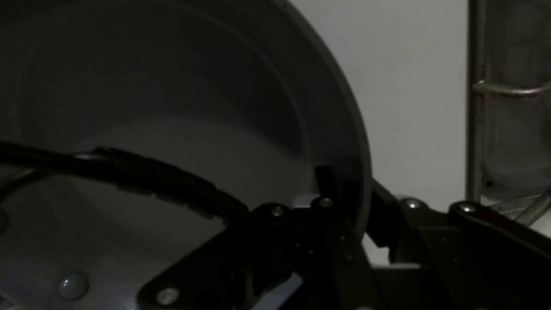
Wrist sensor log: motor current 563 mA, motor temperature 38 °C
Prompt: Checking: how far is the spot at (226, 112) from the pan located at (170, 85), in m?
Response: Looks like 0.032m.

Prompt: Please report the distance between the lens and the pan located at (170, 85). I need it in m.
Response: The pan located at (170, 85) sits about 0.178m away.

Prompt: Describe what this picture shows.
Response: A black gripper is at the rim of a large grey pan on a pale surface, in a dimly lit scene.

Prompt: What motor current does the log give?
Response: The motor current is 563 mA.

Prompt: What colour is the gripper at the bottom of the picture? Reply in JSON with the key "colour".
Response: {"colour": "black"}

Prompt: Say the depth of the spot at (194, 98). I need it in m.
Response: Around 0.181m.

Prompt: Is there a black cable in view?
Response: Yes, there is.

